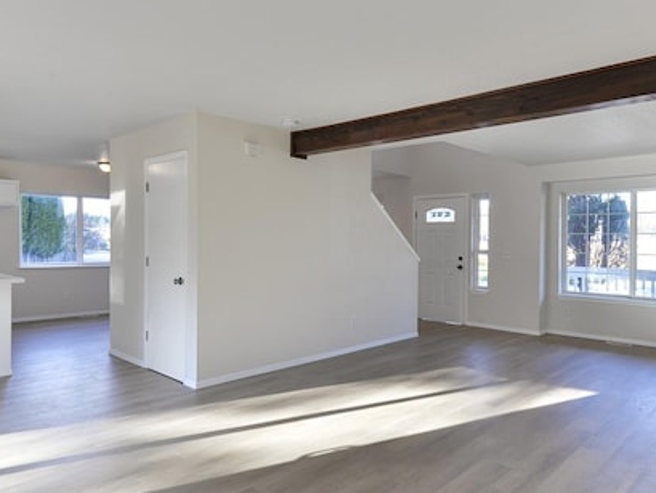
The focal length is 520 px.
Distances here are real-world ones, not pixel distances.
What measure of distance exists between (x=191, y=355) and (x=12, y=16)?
2971 mm

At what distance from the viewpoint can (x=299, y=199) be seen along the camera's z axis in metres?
5.54

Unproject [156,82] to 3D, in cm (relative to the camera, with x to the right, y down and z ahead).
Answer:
(-125, -118, 374)

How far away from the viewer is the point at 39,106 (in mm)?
4443

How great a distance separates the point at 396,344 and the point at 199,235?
322 centimetres

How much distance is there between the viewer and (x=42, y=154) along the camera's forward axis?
702 cm

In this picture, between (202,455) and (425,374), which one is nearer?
(202,455)

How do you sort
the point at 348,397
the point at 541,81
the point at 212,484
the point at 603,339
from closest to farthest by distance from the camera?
the point at 212,484
the point at 541,81
the point at 348,397
the point at 603,339

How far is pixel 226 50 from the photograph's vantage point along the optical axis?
10.1 ft

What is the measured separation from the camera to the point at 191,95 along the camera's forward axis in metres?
4.08

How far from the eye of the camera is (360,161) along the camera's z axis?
20.7 feet

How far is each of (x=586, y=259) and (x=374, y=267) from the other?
127 inches

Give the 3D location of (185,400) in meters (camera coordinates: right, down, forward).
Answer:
(-1.19, 1.28, 4.24)

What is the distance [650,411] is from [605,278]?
3.48 metres

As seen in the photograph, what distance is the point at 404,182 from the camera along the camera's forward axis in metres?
9.12

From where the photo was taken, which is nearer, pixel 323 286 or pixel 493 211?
pixel 323 286

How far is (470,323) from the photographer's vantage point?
8.22m

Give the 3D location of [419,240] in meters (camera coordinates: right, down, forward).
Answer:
(1.55, -0.10, 8.87)

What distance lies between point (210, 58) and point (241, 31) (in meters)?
0.50

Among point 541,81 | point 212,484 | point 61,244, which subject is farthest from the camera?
point 61,244

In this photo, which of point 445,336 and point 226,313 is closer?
point 226,313

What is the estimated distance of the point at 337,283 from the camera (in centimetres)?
603

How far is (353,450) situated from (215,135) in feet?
9.72
